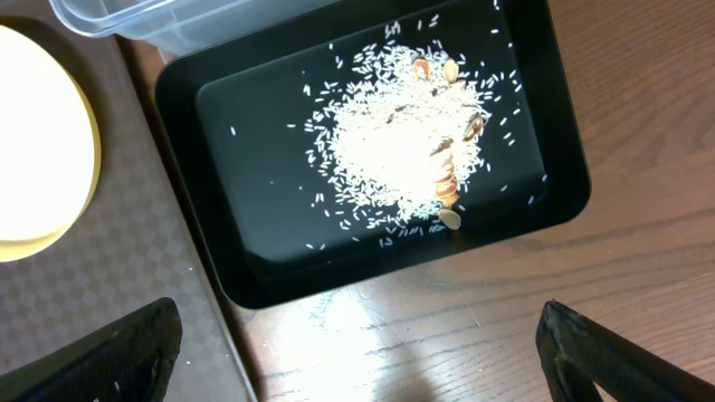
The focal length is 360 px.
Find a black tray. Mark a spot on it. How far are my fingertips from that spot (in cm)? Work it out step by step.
Where the fingertips would meet: pixel (353, 332), depth ≈ 9.5 cm
Black tray: pixel (229, 96), depth ≈ 28.8 cm
Ahead = object depth - fingertip depth = 28.8 - 9.5 = 19.3 cm
Right of the fingertips ≈ -9.9 cm
Down from the fingertips ≈ -11.7 cm
Total distance = √(ahead² + right² + down²) = √(19.3² + (-9.9)² + (-11.7)²) = 24.6 cm
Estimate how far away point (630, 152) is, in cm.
28.2
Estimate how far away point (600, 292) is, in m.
0.297
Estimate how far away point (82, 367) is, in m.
0.063
